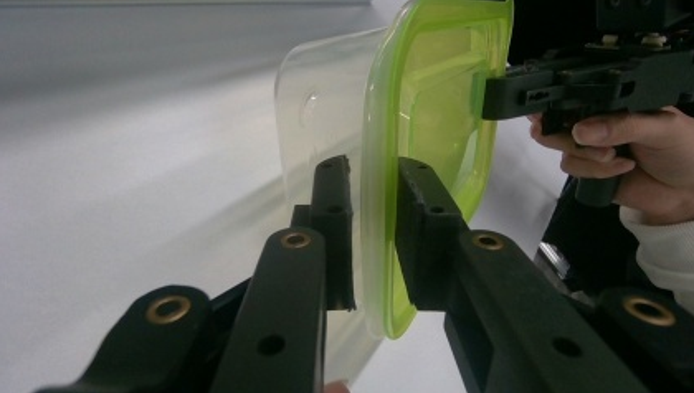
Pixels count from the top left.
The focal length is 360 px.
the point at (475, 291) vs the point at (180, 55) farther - The point at (180, 55)
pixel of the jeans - Not in view
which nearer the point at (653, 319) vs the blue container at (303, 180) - Not found
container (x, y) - (443, 119)
